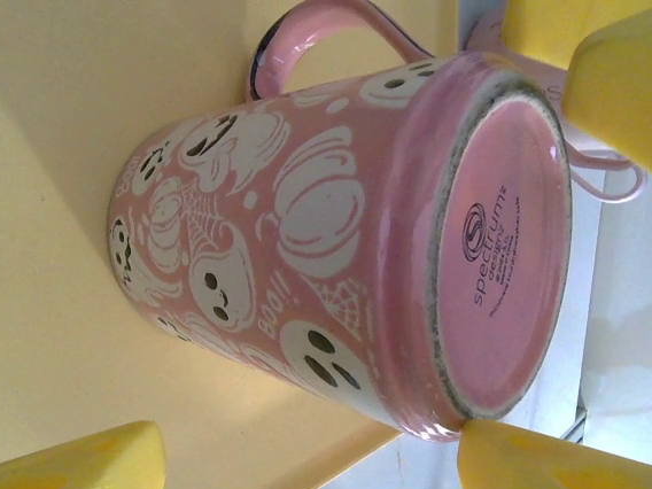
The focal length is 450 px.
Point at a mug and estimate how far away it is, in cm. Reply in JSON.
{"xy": [315, 230], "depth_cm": 8.2}
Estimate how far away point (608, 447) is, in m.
0.639
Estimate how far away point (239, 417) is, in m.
0.199
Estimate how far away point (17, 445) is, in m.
0.138
